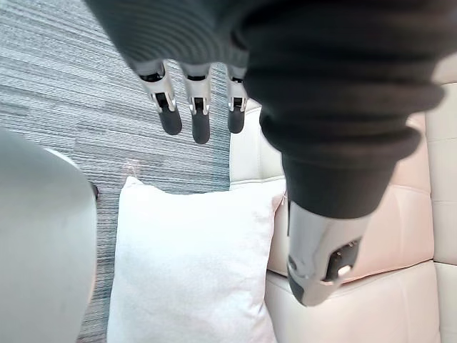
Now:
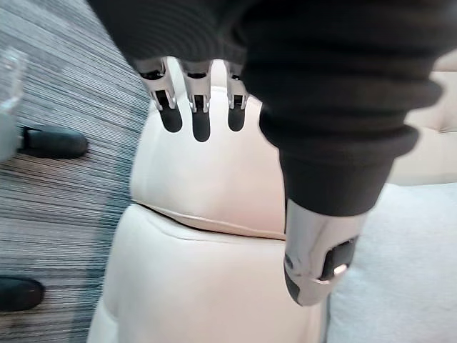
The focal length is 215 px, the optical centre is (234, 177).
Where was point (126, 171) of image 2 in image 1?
hidden
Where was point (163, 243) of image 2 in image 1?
[304, 306]
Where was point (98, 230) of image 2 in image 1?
hidden
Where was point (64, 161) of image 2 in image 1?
hidden
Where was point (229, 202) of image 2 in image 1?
[350, 274]
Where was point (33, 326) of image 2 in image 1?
out of view
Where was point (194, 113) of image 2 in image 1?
on the gripper
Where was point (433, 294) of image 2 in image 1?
out of view
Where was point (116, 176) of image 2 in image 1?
hidden
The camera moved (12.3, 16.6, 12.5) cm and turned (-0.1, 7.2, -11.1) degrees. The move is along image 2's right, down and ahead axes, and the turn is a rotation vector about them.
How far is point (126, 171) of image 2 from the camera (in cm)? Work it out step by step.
In image 1: hidden, so can't triangulate
Depth ≈ 57.1 cm
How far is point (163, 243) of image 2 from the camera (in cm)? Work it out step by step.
In image 1: (304, 306)
Lens distortion: small
With the camera's turn undone = (304, 306) rotated by (0.1, -7.2, 11.1) degrees = (250, 311)
Parallax in x = 250 − 163 = 87 px
Pixels from centre = 250 − 234 = 16 px
Depth = (focal length × move right − pixels from centre × move ahead) ÷ parallax = (215 × 12.3 − 16 × 12.5) ÷ 87 = (2644.5 − 200) ÷ 87 = 2444.5 ÷ 87 = 28.1 cm
